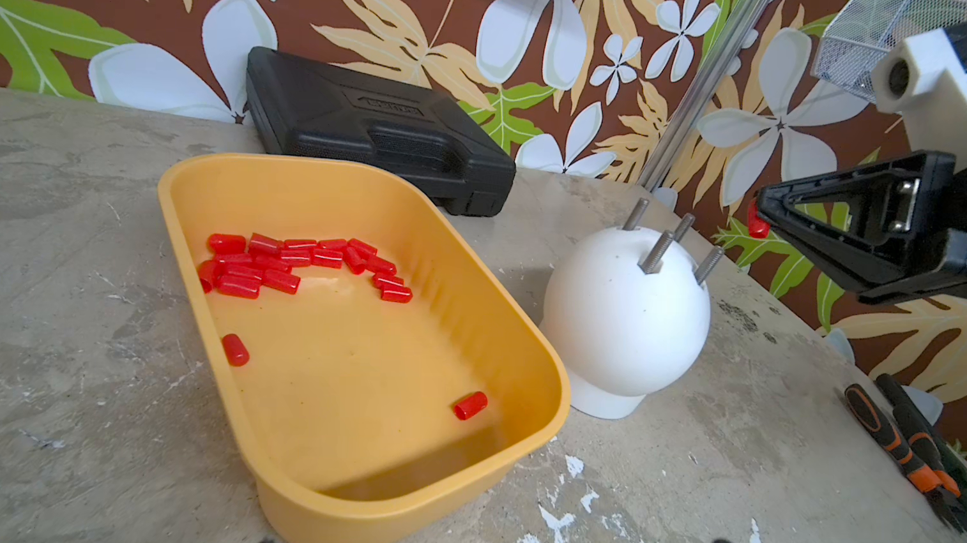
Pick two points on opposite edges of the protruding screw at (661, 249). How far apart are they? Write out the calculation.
Physical size ≈ 2.9 cm
Edges: (644, 273), (673, 234)
Apparent size = √((673 - 644)² + (273 - 234)²) = 49 px
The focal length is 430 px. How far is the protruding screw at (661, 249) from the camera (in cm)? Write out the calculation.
Distance = focal length · physical size / apparent size = 430 · 2.9 / 49 = 25.4 cm
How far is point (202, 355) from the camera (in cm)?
24.0
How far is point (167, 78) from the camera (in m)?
0.42
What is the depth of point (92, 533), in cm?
17.0
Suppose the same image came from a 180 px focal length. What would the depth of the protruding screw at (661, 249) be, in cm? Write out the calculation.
Distance = focal length · physical size / apparent size = 180 · 2.9 / 49 = 10.7 cm
